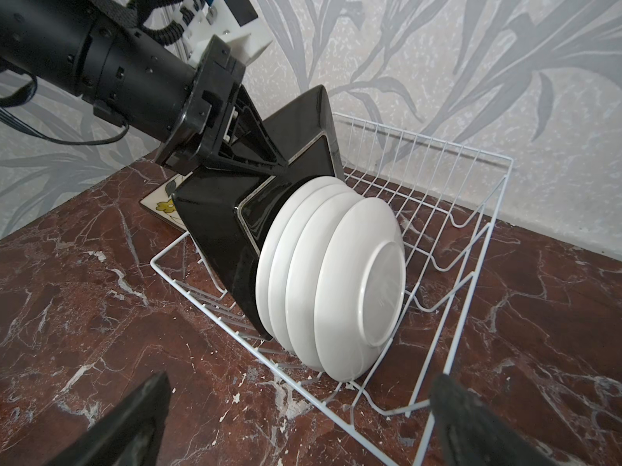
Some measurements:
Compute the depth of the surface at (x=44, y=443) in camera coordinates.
~291 mm.
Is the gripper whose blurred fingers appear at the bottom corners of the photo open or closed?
It appears open.
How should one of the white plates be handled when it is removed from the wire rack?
Grip the rim gently and lift.
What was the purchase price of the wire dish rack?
The photo cannot show its price.
